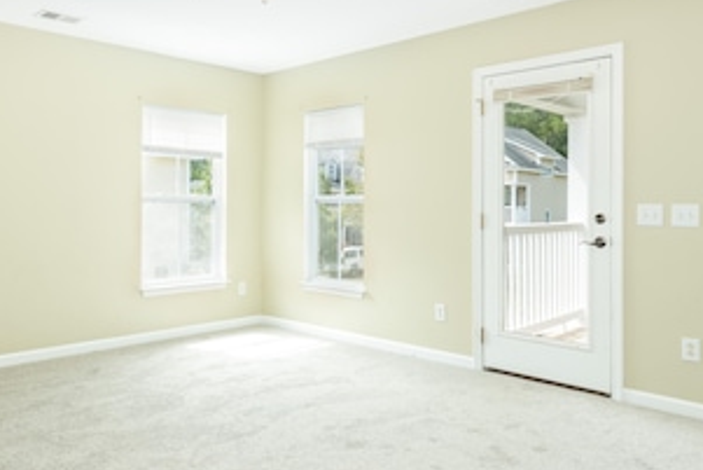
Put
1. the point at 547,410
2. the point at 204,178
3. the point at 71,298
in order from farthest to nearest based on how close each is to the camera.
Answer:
the point at 204,178 → the point at 71,298 → the point at 547,410

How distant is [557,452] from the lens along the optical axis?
128 inches

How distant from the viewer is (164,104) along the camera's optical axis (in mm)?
5265

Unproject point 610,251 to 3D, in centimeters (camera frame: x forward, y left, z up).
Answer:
(409, -150, -8)

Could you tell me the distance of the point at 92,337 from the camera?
4844mm

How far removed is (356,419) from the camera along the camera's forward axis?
3.59 meters

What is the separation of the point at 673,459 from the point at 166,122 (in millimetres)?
4210

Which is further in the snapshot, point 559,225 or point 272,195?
point 272,195

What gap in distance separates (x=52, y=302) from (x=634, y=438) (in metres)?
3.84

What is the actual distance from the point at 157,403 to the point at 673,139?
10.9ft

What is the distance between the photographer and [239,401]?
150 inches

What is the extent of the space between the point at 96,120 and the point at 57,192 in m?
0.67

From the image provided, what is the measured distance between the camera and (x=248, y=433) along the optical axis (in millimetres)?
3288

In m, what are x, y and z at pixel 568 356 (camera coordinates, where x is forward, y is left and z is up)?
(4.30, -1.32, -0.75)

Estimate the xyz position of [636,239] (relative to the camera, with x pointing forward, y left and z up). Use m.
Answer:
(4.02, -1.62, -0.01)

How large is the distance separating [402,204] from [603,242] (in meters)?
1.53

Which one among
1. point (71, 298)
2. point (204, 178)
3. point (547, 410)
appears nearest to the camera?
point (547, 410)

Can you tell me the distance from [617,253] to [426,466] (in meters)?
1.87

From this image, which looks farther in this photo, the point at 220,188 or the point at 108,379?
the point at 220,188

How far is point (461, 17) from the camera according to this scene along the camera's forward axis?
4.52 m

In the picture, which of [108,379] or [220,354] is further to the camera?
[220,354]

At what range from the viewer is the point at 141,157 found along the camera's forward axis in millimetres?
5107

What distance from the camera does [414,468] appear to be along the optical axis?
9.74 ft
